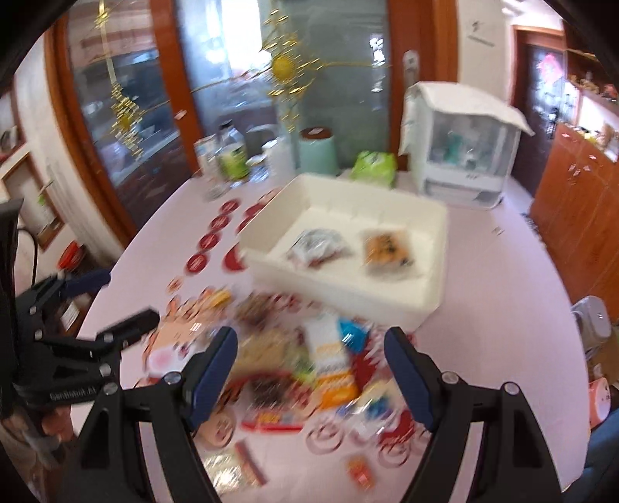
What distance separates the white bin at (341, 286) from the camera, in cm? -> 29.6 centimetres, roughly.
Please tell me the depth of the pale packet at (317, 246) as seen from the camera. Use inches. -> 15.6 inches, roughly.
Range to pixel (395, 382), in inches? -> I'd say 9.8 inches.
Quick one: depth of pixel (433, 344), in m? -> The depth is 0.308 metres.
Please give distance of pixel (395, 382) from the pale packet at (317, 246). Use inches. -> I'd say 9.6 inches.
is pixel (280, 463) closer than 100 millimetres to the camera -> no
